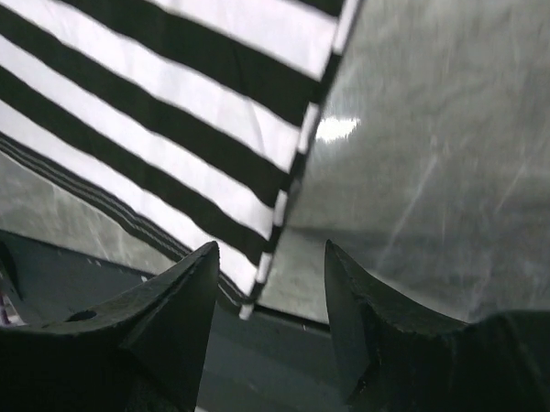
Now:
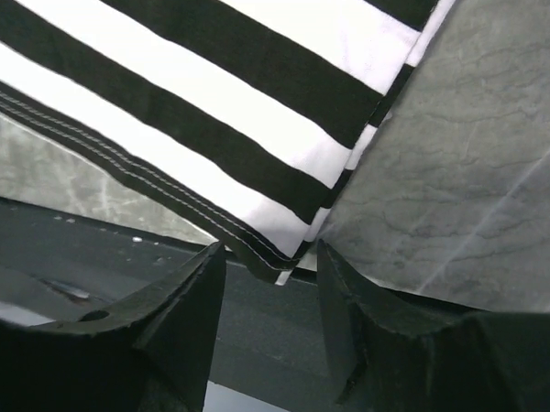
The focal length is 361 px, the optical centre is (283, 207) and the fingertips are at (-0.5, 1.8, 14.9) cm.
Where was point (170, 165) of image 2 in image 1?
[162, 221]
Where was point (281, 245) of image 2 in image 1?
[239, 283]
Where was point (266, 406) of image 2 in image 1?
out of view
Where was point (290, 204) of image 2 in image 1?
[243, 250]
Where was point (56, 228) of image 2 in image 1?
[87, 269]
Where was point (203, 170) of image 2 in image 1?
[183, 224]
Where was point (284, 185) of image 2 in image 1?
[236, 236]
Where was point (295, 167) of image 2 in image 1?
[241, 222]
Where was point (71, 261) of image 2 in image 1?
[97, 297]
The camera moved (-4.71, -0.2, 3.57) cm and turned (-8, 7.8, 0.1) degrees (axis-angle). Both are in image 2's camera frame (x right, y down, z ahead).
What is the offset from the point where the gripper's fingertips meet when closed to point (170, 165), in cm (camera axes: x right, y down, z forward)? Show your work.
Same point in image 1: (162, 221)
Lens distortion: small
Corrected for the turn = (162, 221) rotated by (8, -7.8, -0.1) degrees = (104, 170)
Parallax in x = 104 - 170 = -66 px
Pixels from centre = 104 - 283 = -179 px
Depth = (focal length * move right - pixels from centre * move ahead) / parallax = (361 * (-4.71) - (-179) * 3.57) / (-66) = (-1700.31 - (-639.03)) / (-66) = -1061.28 / (-66) = 16.1 cm
Right of the camera = (x - centre x) * depth / focal length = (170 - 283) * 16.1 / 361 = -5.0 cm
Down from the camera = (y - centre y) * depth / focal length = (165 - 207) * 16.1 / 361 = -1.9 cm
From the fingertips = (right, down, depth) - fingertips = (-5.0, -1.9, 16.1) - (-0.5, 1.8, 14.9) = (-4.5, -3.7, 1.2) cm
Would the fingertips close on that exact spot? no
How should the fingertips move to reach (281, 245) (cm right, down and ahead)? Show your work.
Same point in image 1: (239, 283)
Lens distortion: small
Corrected for the turn = (239, 283) rotated by (8, -7.8, -0.1) degrees = (189, 233)
Parallax in x = 189 - 281 = -92 px
Pixels from centre = 189 - 283 = -94 px
Depth = (focal length * move right - pixels from centre * move ahead) / parallax = (361 * (-4.71) - (-94) * 3.57) / (-92) = (-1700.31 - (-335.58)) / (-92) = -1364.73 / (-92) = 14.8 cm
Right of the camera = (x - centre x) * depth / focal length = (281 - 283) * 14.8 / 361 = -0.1 cm
Down from the camera = (y - centre y) * depth / focal length = (245 - 207) * 14.8 / 361 = 1.6 cm
From the fingertips = (right, down, depth) - fingertips = (-0.1, 1.6, 14.8) - (-0.5, 1.8, 14.9) = (0.4, -0.2, -0.1) cm
Would the fingertips close on that exact spot? yes
